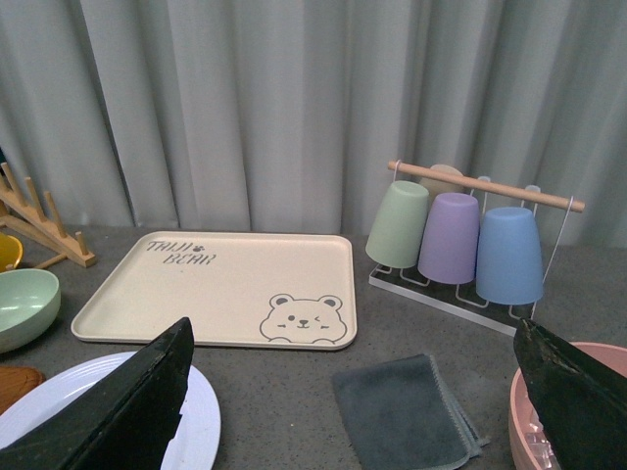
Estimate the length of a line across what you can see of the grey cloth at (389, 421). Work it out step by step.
True size ≈ 12.1 cm
Edges: (346, 431), (459, 407)
Size in the image = sqrt((459 - 346)^2 + (431 - 407)^2) = 116 px
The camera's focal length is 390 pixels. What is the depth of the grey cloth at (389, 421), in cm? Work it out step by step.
Distance = focal length * true size / size in the image = 390 * 12.1 / 116 = 40.7 cm
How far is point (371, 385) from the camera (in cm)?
42.8
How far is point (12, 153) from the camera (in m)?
0.693
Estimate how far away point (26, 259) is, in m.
0.659
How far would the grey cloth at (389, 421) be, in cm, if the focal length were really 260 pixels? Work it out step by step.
Distance = focal length * true size / size in the image = 260 * 12.1 / 116 = 27.1 cm
